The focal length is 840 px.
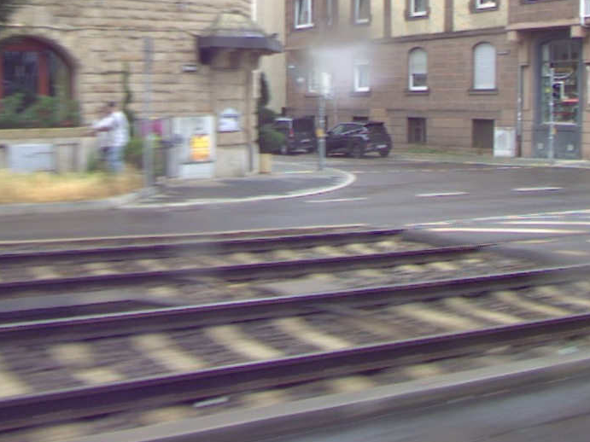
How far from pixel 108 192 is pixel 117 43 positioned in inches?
236

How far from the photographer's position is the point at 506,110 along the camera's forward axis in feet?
115

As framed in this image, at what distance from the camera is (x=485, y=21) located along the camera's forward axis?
35.3 metres

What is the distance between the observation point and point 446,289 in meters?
8.37

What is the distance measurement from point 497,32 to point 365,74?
793 cm

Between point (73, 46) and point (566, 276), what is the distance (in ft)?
41.9

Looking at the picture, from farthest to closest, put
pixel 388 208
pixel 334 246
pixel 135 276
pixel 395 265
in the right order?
pixel 388 208 → pixel 334 246 → pixel 395 265 → pixel 135 276

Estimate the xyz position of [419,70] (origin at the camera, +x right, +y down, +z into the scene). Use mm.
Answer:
(5691, -6747, 39579)

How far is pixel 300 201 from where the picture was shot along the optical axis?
15348mm

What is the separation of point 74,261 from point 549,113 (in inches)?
1093

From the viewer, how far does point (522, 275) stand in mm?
9147

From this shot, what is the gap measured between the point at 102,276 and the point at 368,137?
2985cm

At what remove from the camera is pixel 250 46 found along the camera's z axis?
897 inches

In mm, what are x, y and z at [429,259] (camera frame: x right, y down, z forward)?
(1506, 412, 10016)

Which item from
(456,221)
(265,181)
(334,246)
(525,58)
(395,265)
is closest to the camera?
(395,265)

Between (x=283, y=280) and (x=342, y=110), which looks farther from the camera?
(x=342, y=110)

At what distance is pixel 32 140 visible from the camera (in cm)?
1810

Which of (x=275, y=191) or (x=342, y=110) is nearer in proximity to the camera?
(x=275, y=191)

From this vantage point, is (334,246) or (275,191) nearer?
(334,246)

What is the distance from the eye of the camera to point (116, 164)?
17.5 m

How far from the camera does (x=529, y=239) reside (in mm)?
10640

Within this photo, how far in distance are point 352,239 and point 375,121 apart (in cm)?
2648

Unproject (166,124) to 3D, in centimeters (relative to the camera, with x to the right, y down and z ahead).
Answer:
(-307, -222, 1979)
